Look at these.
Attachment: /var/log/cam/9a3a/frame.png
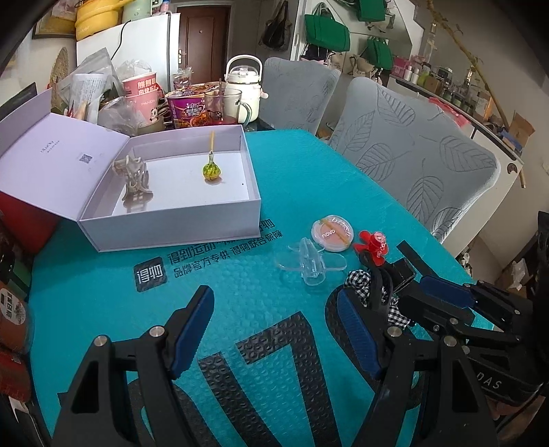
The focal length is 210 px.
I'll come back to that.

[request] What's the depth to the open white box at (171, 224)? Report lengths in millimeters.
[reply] Somewhere near 207 mm.
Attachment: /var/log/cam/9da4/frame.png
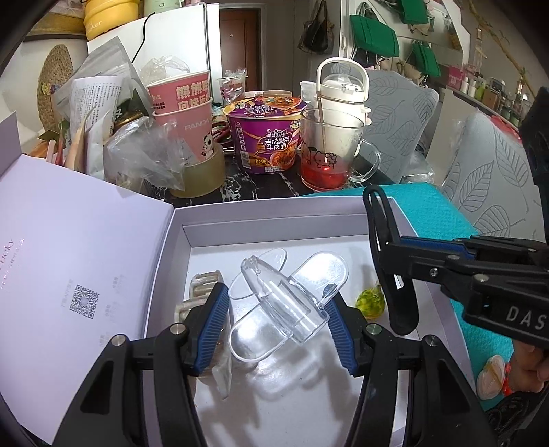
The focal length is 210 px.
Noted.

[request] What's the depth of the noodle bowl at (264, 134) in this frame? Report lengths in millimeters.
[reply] Approximately 277 mm.
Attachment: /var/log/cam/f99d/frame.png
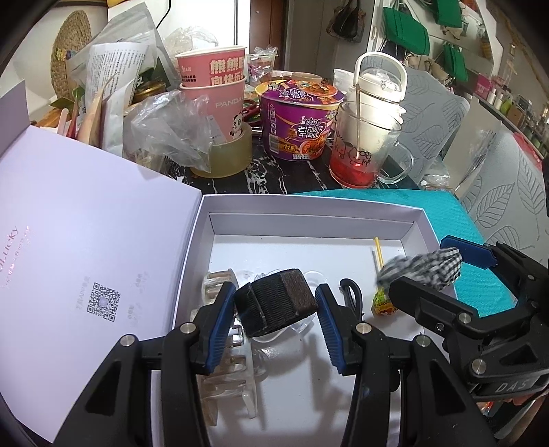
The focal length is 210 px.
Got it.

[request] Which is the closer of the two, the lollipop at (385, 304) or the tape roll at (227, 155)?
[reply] The lollipop.
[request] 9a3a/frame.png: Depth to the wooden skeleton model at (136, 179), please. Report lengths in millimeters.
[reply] Looks like 253 mm.
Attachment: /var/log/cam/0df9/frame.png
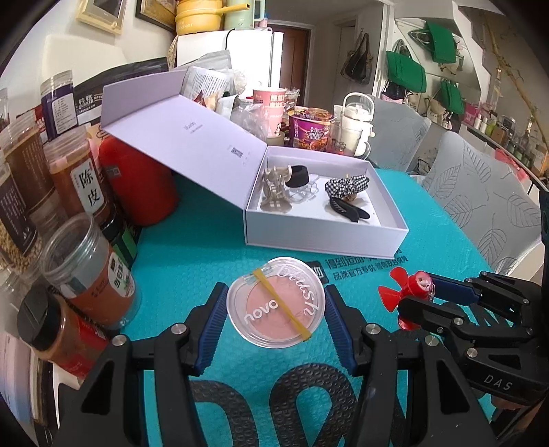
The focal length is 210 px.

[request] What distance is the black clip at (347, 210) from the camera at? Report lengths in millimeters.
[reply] 332 mm.
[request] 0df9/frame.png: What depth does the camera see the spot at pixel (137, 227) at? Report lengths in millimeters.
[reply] Around 297 mm.
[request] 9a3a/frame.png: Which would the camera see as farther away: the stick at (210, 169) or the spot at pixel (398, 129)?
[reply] The spot at pixel (398, 129) is further.
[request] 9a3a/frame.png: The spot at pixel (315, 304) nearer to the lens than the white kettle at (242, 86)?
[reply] yes
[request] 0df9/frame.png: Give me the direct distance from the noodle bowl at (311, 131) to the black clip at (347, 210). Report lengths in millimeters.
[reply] About 289 mm, straight-line.
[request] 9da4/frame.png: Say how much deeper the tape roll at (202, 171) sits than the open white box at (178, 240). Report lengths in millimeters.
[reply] 100 mm, approximately.
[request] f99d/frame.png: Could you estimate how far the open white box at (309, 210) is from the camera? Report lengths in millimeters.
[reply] The camera is 186 mm from the open white box at (309, 210).
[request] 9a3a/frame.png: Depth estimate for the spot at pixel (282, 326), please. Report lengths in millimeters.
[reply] The camera is 185 mm from the spot at pixel (282, 326).
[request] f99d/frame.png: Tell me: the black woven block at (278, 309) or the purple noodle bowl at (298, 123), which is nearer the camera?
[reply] The black woven block is closer.
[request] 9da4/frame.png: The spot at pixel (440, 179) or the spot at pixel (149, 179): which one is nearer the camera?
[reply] The spot at pixel (149, 179) is the nearer one.
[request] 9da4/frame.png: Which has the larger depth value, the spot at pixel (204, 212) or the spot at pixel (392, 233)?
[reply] The spot at pixel (204, 212) is deeper.
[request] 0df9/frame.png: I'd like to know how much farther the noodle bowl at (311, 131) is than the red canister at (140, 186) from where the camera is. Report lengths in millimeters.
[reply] 250 mm farther.
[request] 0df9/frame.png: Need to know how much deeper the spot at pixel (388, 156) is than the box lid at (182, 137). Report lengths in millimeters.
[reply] That's about 471 mm.
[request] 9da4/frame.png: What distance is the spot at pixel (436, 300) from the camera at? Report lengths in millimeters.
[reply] The depth is 130 mm.
